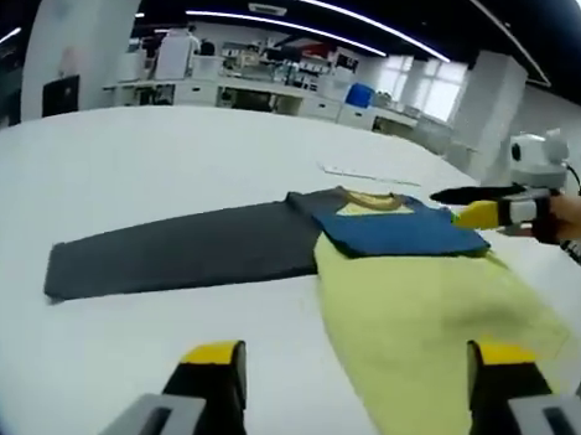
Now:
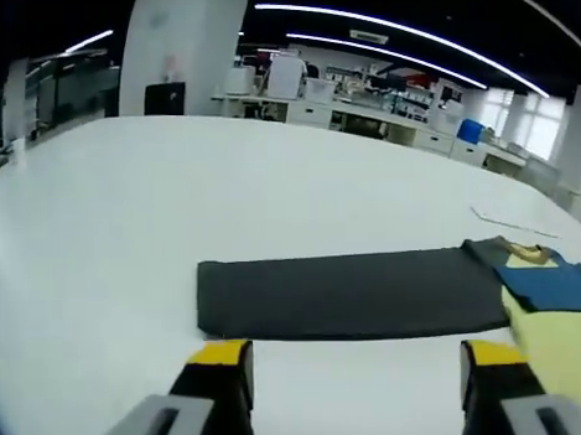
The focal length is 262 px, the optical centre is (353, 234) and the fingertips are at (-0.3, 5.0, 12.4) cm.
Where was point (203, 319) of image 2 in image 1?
[49, 287]
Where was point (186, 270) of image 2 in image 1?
[47, 253]
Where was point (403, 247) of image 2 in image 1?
[220, 206]
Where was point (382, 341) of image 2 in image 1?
[185, 290]
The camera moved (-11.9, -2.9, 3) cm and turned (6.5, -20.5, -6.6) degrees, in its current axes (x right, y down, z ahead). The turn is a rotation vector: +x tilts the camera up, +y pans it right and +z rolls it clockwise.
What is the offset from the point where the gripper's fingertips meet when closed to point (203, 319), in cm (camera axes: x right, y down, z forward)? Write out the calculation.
Same point in image 1: (49, 287)
Lens distortion: too large to triangulate
Estimated depth: about 17.5 cm
Right of the camera: about -12.0 cm
Down from the camera: about 6.7 cm
From the fingertips = (right, down, depth) - fingertips = (-12.0, 6.7, 17.5) - (-0.3, 5.0, 12.4) = (-11.7, 1.7, 5.1) cm
Is that point where the fingertips would close? no
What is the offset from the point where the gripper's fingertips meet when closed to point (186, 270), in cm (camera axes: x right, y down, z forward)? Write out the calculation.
Same point in image 1: (47, 253)
Lens distortion: too large to triangulate
Estimated depth: about 21.6 cm
Right of the camera: about -16.3 cm
Down from the camera: about 3.5 cm
From the fingertips = (right, down, depth) - fingertips = (-16.3, 3.5, 21.6) - (-0.3, 5.0, 12.4) = (-16.0, -1.5, 9.2) cm
Is that point where the fingertips would close? no
